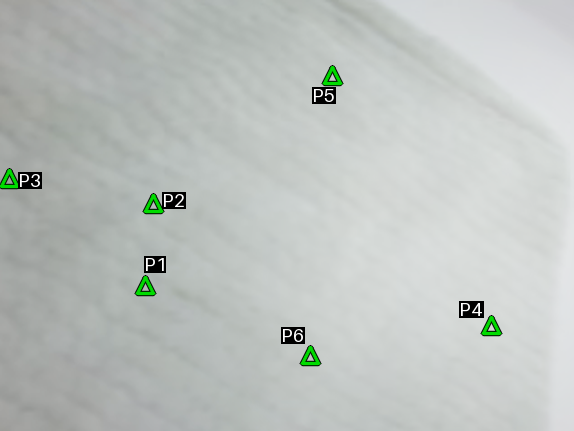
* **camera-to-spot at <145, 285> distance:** 28.6 cm
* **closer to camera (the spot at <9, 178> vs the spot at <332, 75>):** The spot at <9, 178>
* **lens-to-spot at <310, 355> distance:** 30.3 cm
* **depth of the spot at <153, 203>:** 30.2 cm
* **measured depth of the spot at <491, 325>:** 35.1 cm
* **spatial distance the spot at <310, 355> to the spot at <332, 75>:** 11.5 cm
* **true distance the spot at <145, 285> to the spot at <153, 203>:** 2.7 cm
